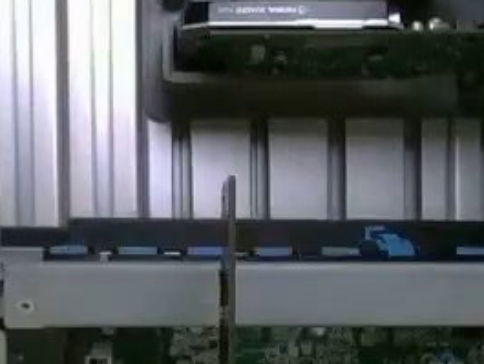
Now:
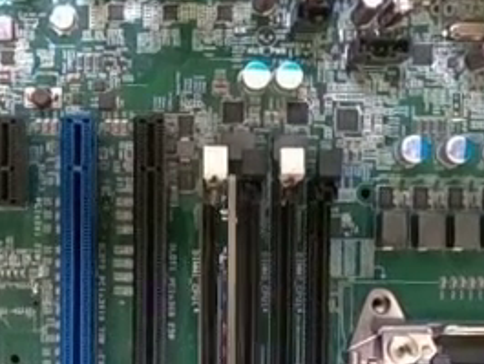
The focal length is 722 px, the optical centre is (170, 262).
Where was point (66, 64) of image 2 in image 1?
[318, 353]
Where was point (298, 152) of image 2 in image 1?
out of view
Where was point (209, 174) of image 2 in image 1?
out of view
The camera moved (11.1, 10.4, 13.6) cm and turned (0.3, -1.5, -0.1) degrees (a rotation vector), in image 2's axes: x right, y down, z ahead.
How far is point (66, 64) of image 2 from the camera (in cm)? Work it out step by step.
Same point in image 1: (318, 353)
Lens distortion: small
With the camera's turn undone = (318, 353) rotated by (-0.3, 1.5, 0.1) degrees = (338, 358)
Disparity in y = 358 - 64 = 294 px
Pixels from centre = 358 - 262 = 96 px
Depth = (focal length * move down - pixels from centre * move ahead) / disparity = (722 * 10.4 - 96 * 13.6) / 294 = (7508.8 - 1305.6) / 294 = 6203.2 / 294 = 21.1 cm
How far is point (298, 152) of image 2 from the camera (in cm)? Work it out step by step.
Same point in image 1: out of view, so can't triangulate
Estimated depth: about 19.0 cm
